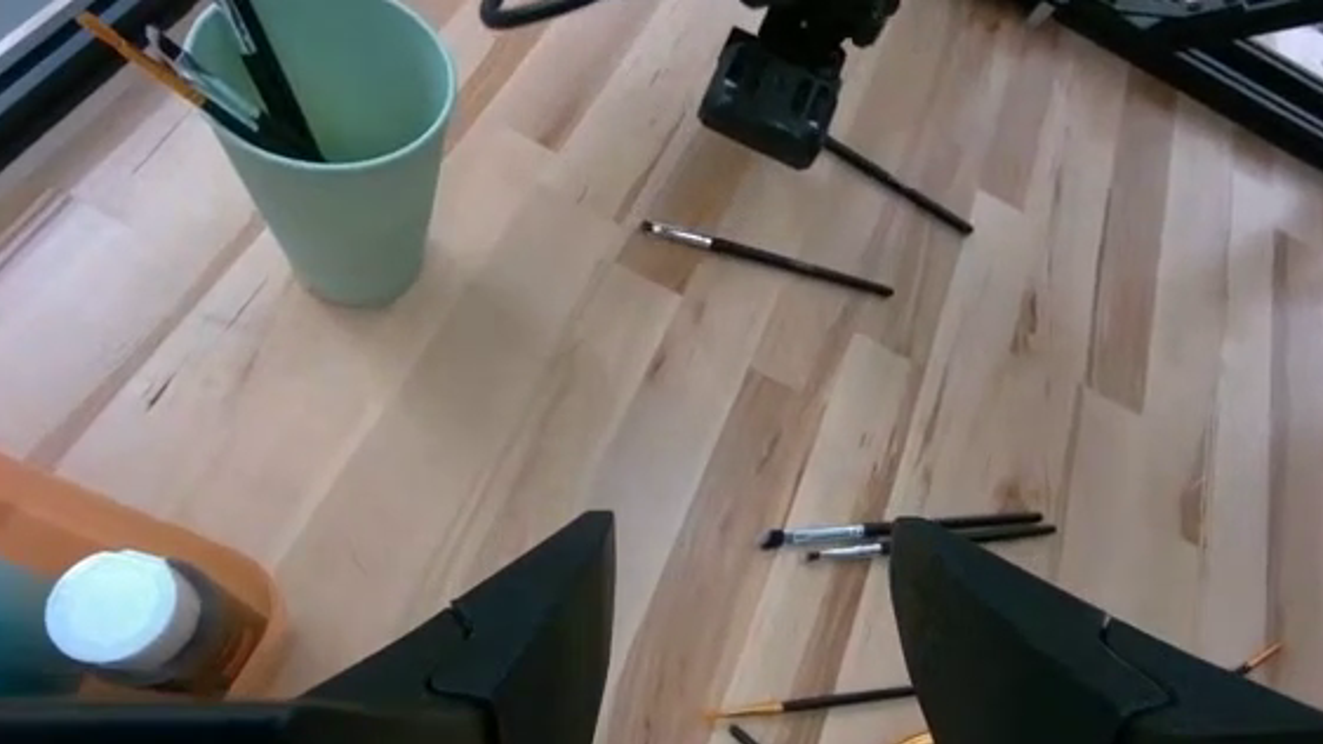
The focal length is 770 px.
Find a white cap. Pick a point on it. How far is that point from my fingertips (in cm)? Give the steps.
Where the fingertips would meet: pixel (758, 563), depth ~ 11.0 cm
White cap: pixel (121, 608), depth ~ 17.9 cm
Forward = object depth - fingertip depth = 17.9 - 11.0 = 6.9 cm
Right of the fingertips ~ -14.5 cm
Down from the fingertips ~ 2.3 cm
Straight-line distance = sqrt(forward**2 + right**2 + down**2) = sqrt(6.9**2 + (-14.5)**2 + 2.3**2) = 16.2 cm
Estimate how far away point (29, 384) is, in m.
0.285
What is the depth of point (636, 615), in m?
0.315
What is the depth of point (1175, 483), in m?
0.422
